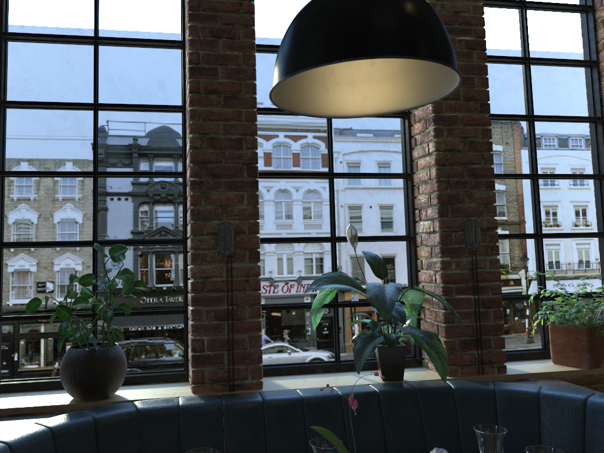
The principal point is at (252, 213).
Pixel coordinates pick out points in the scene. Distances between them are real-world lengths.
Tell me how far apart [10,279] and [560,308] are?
2886 mm

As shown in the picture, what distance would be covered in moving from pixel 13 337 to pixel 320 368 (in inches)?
58.7

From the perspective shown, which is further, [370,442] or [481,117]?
[481,117]

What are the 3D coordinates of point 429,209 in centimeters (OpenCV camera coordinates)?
(90, -2, 264)

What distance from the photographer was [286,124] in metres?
2.77

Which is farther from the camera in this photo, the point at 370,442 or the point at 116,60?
the point at 116,60

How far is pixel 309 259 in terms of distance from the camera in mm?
2719

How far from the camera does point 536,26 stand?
308 centimetres

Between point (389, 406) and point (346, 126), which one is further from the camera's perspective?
point (346, 126)

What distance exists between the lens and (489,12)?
304 cm

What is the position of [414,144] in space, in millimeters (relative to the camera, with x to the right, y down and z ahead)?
(869, -369, 2787)

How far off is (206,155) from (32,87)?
0.96 metres

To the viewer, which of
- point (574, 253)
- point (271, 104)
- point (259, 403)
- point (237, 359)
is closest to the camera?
point (259, 403)

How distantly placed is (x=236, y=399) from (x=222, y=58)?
153cm

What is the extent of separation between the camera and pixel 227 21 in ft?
8.06

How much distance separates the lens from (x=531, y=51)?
10.0ft

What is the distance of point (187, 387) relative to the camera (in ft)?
7.88

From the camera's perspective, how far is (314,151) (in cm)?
278

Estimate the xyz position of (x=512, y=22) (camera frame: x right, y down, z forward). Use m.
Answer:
(1.52, -1.12, 3.06)

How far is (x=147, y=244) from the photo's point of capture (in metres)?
2.55

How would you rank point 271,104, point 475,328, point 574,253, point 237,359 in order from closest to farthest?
1. point 237,359
2. point 475,328
3. point 271,104
4. point 574,253

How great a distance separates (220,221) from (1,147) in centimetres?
112

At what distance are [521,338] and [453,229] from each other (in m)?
0.85
